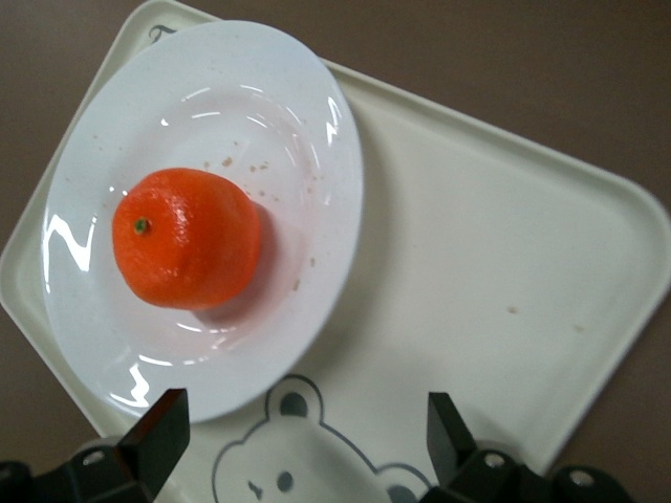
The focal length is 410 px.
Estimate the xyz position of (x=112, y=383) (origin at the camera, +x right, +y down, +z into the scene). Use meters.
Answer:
(-0.139, 0.080, 0.248)

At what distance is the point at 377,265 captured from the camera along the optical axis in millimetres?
208

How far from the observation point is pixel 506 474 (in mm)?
98

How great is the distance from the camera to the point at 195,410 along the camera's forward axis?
0.717 ft

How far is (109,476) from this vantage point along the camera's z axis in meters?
0.098

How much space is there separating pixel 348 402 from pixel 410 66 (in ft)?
0.595

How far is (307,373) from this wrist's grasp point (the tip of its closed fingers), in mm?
49

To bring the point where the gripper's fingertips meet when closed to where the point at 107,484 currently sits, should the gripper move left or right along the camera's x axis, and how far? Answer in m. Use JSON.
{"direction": "left", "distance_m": 0.043}

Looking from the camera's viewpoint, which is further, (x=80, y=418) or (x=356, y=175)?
(x=80, y=418)

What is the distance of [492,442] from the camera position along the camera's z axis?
173 millimetres

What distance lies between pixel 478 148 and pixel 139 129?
21.6cm

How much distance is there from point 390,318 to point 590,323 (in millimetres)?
86

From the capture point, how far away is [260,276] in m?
0.231

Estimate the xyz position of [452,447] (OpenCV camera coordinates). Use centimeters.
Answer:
(3.2, 5.5, 11.5)

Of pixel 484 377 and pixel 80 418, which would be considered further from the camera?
pixel 80 418

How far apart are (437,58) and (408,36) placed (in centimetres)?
2.4

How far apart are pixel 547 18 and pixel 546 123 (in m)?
0.055

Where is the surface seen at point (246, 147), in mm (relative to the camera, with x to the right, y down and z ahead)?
(-55, -64, 243)

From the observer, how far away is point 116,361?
253 millimetres

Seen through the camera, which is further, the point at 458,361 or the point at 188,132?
the point at 188,132

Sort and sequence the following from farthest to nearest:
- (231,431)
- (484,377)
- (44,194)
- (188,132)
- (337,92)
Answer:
(44,194), (188,132), (231,431), (337,92), (484,377)

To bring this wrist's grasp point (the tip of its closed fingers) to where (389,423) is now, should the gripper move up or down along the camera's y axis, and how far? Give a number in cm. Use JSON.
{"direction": "down", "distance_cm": 2.1}

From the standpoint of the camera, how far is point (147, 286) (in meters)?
0.191

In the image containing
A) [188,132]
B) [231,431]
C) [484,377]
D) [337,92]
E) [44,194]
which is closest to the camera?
[484,377]

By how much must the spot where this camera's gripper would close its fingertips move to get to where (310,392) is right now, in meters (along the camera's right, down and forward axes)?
(-0.003, 0.013, 0.046)

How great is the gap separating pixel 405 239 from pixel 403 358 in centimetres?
5.9

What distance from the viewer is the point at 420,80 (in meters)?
0.218
